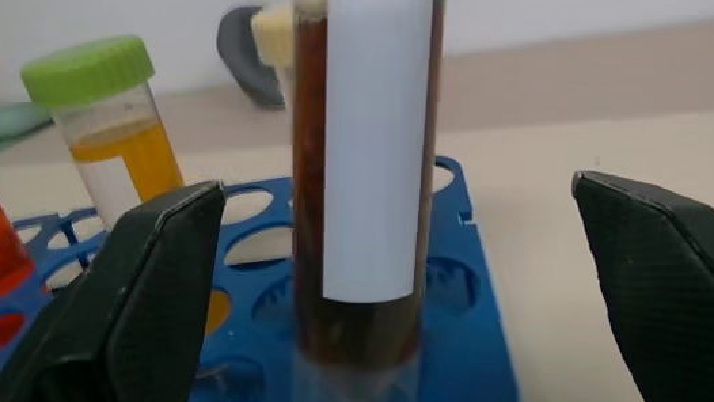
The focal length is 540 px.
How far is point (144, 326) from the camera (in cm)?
6.3
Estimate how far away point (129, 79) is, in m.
0.154
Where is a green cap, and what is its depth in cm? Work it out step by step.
Pixel: (95, 71)
Edge pixels: (28, 91), (146, 54)
Size in pixels = √((146 − 28)² + (91 − 54)²) = 124 px
Physical size ≈ 3.4 cm
Depth = focal length × physical size ÷ size in pixels = 540 × 3.4 ÷ 124 = 14.8 cm
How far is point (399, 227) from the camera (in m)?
0.098
